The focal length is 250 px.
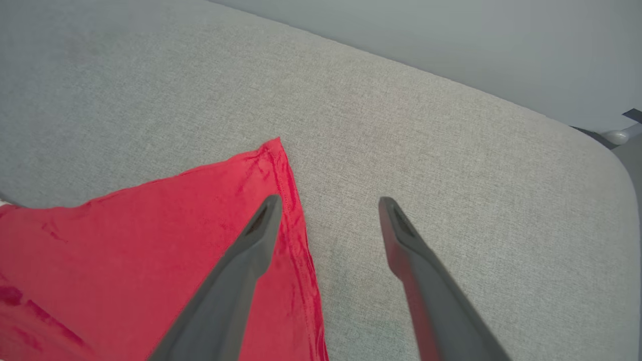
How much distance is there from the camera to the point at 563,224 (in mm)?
254

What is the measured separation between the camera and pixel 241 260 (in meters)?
0.076

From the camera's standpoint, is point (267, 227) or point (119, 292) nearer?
point (267, 227)

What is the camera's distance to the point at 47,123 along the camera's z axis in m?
0.257

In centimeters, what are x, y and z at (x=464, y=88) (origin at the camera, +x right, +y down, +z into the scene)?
(18.9, -11.8, 31.9)

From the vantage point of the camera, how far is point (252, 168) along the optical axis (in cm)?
24.5

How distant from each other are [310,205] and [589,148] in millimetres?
366

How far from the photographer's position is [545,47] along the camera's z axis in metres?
0.370

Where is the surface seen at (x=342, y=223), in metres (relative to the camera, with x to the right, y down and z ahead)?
(0.021, 0.043, 0.234)

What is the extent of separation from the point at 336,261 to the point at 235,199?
112 mm

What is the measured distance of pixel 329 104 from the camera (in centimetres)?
28.0

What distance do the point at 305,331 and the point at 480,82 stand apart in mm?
523

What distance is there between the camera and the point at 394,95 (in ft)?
0.965

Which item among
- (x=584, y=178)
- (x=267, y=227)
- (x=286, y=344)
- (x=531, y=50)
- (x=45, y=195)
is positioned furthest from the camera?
(x=531, y=50)

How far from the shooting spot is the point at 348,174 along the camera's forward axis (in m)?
0.250

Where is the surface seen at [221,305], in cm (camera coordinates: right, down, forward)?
(-2.5, 3.3, 6.3)

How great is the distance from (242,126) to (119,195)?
0.444 ft

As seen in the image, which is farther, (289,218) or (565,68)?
(565,68)

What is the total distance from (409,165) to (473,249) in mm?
101

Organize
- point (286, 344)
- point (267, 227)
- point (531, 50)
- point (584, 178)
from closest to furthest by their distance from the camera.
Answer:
point (267, 227), point (286, 344), point (584, 178), point (531, 50)

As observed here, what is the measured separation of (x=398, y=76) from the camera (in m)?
0.311

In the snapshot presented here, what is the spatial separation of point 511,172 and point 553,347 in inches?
6.81

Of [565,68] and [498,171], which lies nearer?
[498,171]
